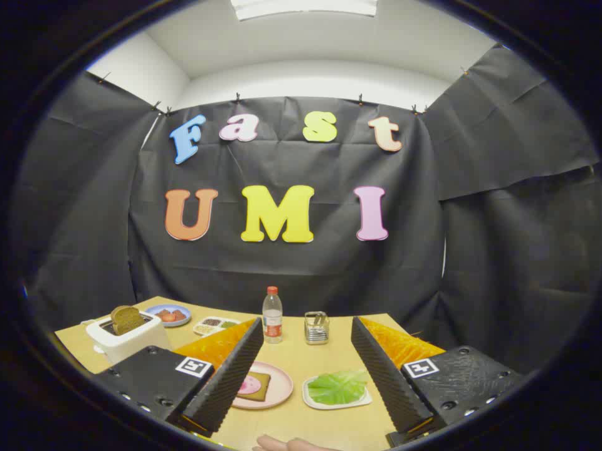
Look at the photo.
Pixel (421, 260) lies at roughly 886 millimetres from the camera.
Of the small metal holder at pixel (316, 327) and pixel (355, 134), the one nearer the lens is the small metal holder at pixel (316, 327).
In camera coordinates, the small divided dish at pixel (214, 325) has a depth of 611 millimetres.
The camera is separated from the red cap at pixel (272, 290) by 571 millimetres.
Of the wooden table at pixel (308, 357) and pixel (334, 146), the one nearer the lens is the wooden table at pixel (308, 357).
